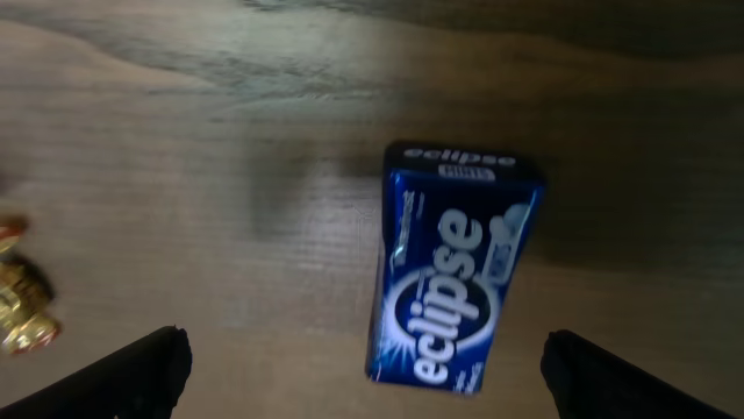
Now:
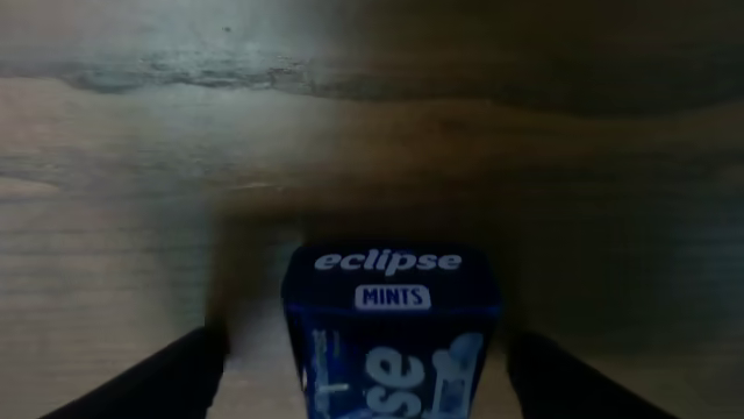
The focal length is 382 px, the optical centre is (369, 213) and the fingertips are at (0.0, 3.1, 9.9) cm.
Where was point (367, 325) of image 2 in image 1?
[446, 190]
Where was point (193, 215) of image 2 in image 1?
[308, 114]
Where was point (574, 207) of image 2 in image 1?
[612, 133]
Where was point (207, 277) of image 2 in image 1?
[308, 169]
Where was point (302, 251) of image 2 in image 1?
[393, 144]
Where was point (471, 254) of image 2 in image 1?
[523, 158]
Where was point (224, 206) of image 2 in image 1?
[334, 109]
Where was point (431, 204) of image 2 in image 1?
[496, 122]
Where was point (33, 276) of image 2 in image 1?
[178, 156]
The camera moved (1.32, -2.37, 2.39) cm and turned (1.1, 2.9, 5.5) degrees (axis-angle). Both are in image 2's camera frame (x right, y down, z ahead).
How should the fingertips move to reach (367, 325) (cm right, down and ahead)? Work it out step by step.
In image 1: (446, 190)
Lens distortion: small
Corrected for the turn = (446, 190) rotated by (-1.1, -2.9, -5.5) degrees = (424, 191)
Shift in y = 191 − 325 = -134 px
Pixels from centre = 191 − 213 = -22 px
Depth = (focal length × move down − pixels from centre × move ahead) ÷ shift = (382 × (-2.37) − (-22) × 2.39) ÷ (-134) = (-905.34 − (-52.58)) ÷ (-134) = -852.76 ÷ (-134) = 6.4 cm
Right of the camera = (x − centre x) × depth ÷ focal length = (367 − 369) × 6.4 ÷ 382 = 0.0 cm
Down from the camera = (y − centre y) × depth ÷ focal length = (325 − 213) × 6.4 ÷ 382 = 1.9 cm
Offset = (right, down, depth) − fingertips = (0.0, 1.9, 6.4) − (0.0, 3.1, 9.9) = (0.0, -1.2, -3.5) cm
Would the fingertips close on that exact spot? no
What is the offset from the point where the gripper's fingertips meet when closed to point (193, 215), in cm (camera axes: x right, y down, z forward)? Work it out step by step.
In image 1: (308, 114)
Lens distortion: small
Corrected for the turn = (308, 114) rotated by (-1.1, -2.9, -5.5) degrees = (279, 128)
Shift in y = 128 − 215 = -87 px
Pixels from centre = 128 − 213 = -85 px
Depth = (focal length × move down − pixels from centre × move ahead) ÷ shift = (382 × (-2.37) − (-85) × 2.39) ÷ (-87) = (-905.34 − (-203.15)) ÷ (-87) = -702.19 ÷ (-87) = 8.1 cm
Right of the camera = (x − centre x) × depth ÷ focal length = (193 − 369) × 8.1 ÷ 382 = -3.7 cm
Down from the camera = (y − centre y) × depth ÷ focal length = (215 − 213) × 8.1 ÷ 382 = 0.0 cm
Offset = (right, down, depth) − fingertips = (-3.7, 0.0, 8.1) − (0.0, 3.1, 9.9) = (-3.7, -3.1, -1.8) cm
Would the fingertips close on that exact spot? no
